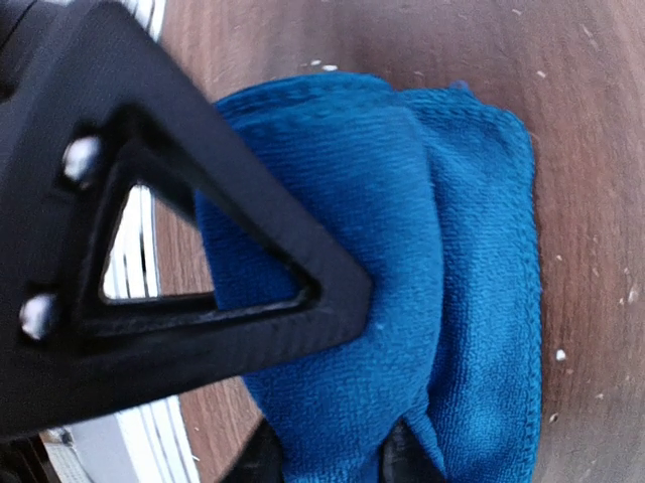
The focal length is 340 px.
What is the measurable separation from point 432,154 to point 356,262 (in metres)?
0.036

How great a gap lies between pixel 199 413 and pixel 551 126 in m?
0.219

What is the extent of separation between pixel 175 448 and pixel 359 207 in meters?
0.240

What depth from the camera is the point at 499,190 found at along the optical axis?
0.080 metres

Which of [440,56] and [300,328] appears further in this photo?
[440,56]

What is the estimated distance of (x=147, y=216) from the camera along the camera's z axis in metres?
0.184

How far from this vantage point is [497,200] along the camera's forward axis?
8.1cm

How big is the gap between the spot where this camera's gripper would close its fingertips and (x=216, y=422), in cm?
11.2

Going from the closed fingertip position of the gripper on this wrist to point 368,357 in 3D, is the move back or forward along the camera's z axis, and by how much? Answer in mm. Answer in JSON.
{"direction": "back", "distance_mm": 20}

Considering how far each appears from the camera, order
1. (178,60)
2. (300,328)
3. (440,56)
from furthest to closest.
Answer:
(178,60)
(440,56)
(300,328)

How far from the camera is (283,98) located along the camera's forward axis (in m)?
0.070

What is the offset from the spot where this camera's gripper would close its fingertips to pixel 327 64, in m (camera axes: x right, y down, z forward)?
(-0.002, -0.118, 0.021)

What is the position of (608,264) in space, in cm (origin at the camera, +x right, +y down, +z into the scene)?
(7.7, 0.7, 7.1)

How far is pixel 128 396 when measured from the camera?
0.137 ft

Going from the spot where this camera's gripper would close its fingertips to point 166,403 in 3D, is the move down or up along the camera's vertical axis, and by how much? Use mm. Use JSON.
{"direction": "down", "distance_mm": 58}

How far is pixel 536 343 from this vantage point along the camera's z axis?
0.080 m

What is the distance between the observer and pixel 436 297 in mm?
77

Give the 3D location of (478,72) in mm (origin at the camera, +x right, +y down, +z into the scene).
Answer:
(45, -49, 86)

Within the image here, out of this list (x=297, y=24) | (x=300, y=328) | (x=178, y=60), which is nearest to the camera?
(x=300, y=328)

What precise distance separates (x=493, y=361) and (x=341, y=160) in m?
0.066

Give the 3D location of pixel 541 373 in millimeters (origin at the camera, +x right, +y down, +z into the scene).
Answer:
(64, 40, 83)

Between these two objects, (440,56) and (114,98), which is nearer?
(114,98)

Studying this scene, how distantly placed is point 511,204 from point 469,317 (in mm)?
31

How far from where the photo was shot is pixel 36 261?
0.113ft

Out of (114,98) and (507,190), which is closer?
(114,98)

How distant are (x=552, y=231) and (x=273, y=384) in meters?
0.082

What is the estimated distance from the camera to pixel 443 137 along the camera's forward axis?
0.086 m
